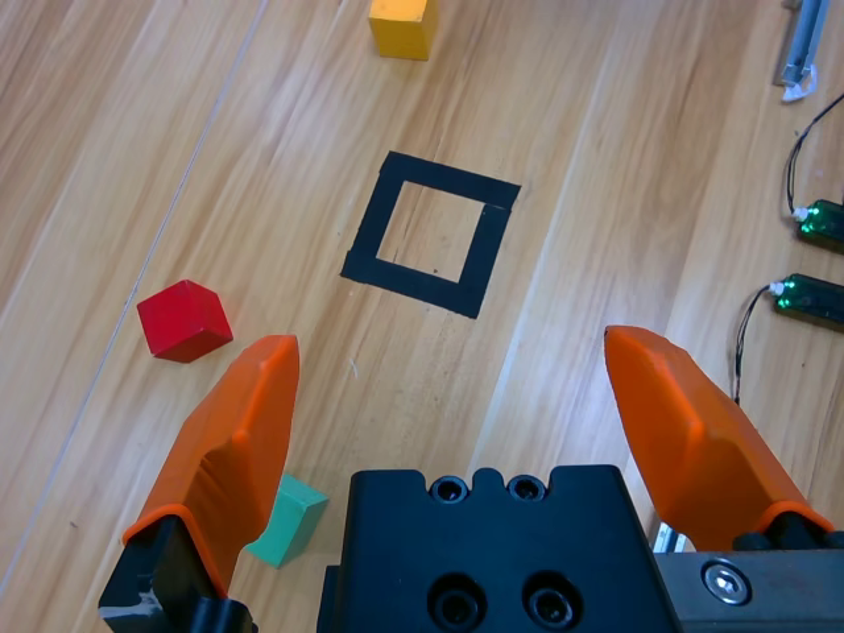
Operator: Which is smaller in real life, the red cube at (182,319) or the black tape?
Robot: The red cube.
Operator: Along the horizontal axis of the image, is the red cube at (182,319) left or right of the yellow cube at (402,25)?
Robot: Left.
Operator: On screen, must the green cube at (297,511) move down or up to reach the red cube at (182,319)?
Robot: Up.
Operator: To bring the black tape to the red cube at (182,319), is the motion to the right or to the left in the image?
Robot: Left.
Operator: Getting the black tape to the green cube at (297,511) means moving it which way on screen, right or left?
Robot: Left.
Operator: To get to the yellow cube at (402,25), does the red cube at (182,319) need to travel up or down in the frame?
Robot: Up.
